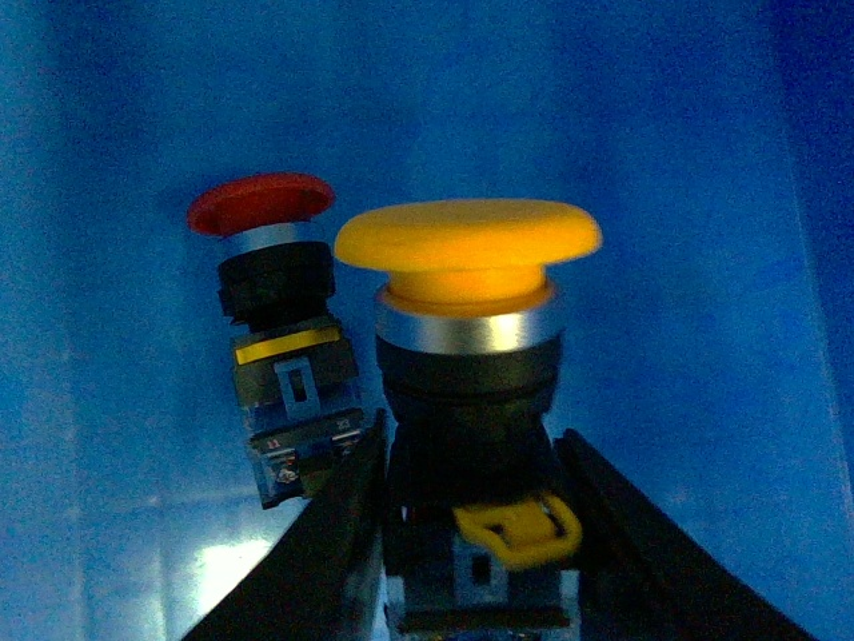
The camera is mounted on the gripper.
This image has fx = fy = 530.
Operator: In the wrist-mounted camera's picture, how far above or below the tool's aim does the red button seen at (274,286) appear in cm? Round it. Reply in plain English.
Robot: 1 centimeter up.
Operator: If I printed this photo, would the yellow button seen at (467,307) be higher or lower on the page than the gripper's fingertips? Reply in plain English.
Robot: In the photo, the yellow button seen at (467,307) appears higher than the gripper's fingertips.
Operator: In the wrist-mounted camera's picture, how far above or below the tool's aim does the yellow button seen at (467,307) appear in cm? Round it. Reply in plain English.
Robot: 3 centimeters up.
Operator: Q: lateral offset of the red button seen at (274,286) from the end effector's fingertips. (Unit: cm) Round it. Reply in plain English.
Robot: About 5 centimeters left, I think.
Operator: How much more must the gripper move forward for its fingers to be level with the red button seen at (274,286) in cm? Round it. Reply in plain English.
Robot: Around 5 centimeters forward.
